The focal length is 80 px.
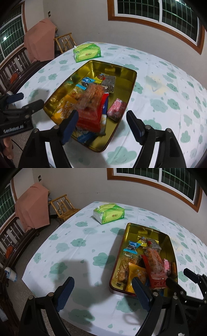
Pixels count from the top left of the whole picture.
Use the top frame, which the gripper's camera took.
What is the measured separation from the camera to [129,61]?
0.354 metres

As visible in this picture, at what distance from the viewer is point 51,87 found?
0.266 metres

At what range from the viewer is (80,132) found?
0.431 ft

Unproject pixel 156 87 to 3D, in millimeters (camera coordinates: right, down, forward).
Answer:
(199, -5, 239)

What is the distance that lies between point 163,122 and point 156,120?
0.083 feet

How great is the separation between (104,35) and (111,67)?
116.4 cm

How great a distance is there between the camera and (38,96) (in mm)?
241

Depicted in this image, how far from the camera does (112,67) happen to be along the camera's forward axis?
0.262 metres

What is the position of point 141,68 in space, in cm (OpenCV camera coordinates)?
(18.0, -9.5, 31.7)

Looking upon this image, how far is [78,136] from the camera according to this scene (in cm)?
12.6

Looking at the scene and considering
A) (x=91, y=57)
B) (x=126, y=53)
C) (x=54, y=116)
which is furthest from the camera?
(x=126, y=53)

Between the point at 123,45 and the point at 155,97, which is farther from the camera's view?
the point at 123,45

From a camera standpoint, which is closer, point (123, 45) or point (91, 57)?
point (91, 57)

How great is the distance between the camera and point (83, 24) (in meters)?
1.086

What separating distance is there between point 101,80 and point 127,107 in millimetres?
110

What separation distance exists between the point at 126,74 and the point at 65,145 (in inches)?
10.56

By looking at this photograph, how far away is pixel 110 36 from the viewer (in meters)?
1.062
